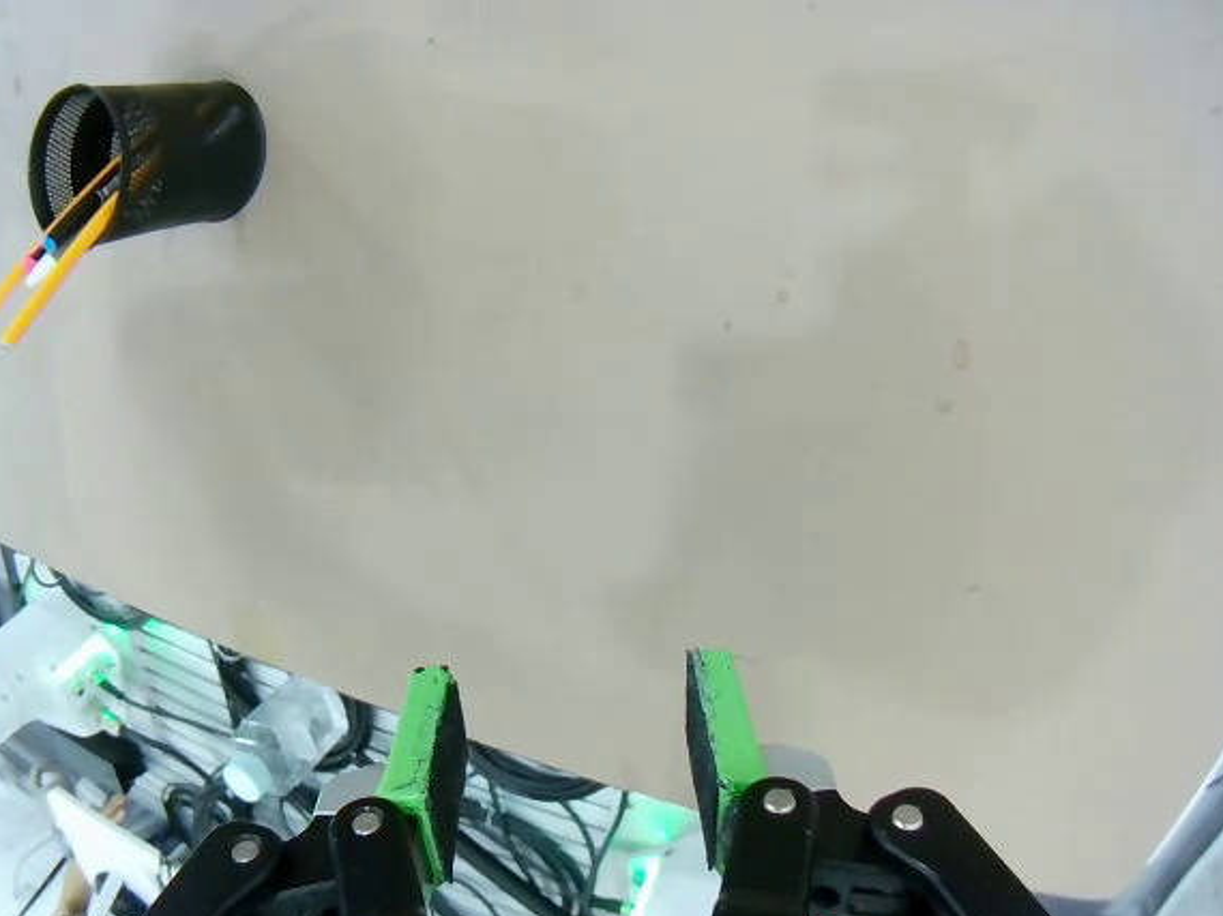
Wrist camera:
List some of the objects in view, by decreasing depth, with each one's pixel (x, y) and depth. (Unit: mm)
1. clear plastic bottle: [286, 734]; 655 mm
2. black mesh pencil cup: [172, 155]; 296 mm
3. yellow pencil: [93, 230]; 274 mm

